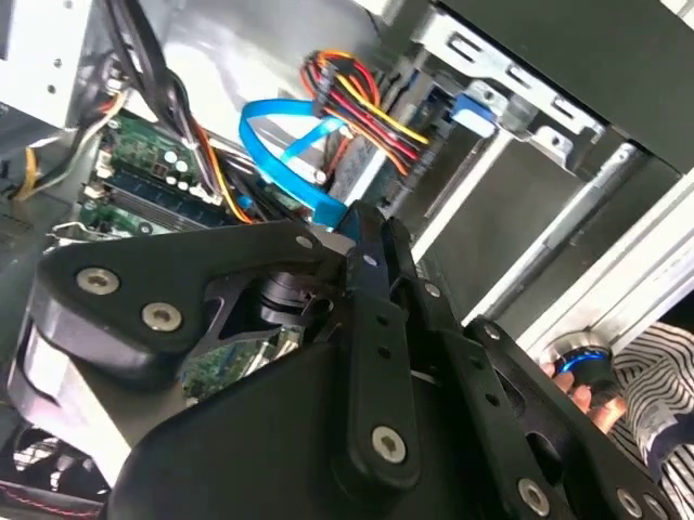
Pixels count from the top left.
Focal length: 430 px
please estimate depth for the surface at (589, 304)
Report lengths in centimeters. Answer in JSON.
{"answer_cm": 43.1}

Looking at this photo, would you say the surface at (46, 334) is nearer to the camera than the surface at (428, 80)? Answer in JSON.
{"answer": true}

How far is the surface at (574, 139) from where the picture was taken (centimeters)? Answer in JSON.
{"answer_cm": 17.1}

